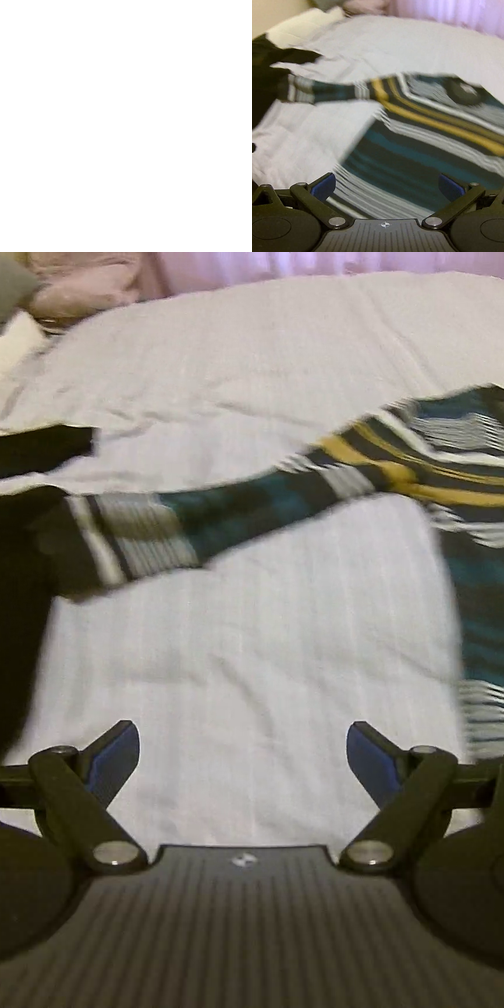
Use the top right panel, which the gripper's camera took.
estimated depth of the spot at pixel (x=268, y=108):
19.9 inches
closer: the spot at pixel (x=372, y=33) or the sweater at (x=429, y=145):
The sweater at (x=429, y=145)
depth at the spot at pixel (x=392, y=162):
13.8 inches
farthest of the spot at pixel (x=301, y=85) and the spot at pixel (x=390, y=33):
The spot at pixel (x=390, y=33)
which nearer the spot at pixel (x=459, y=16) vs the spot at pixel (x=484, y=167):
The spot at pixel (x=484, y=167)
3D distance between the sweater at (x=429, y=145) and the spot at pixel (x=459, y=16):
54.5 inches
true distance the spot at pixel (x=484, y=167) to the spot at pixel (x=392, y=162):
8.7 inches
estimated 3D distance, the spot at pixel (x=390, y=33) to the spot at pixel (x=372, y=33):
4.1 inches
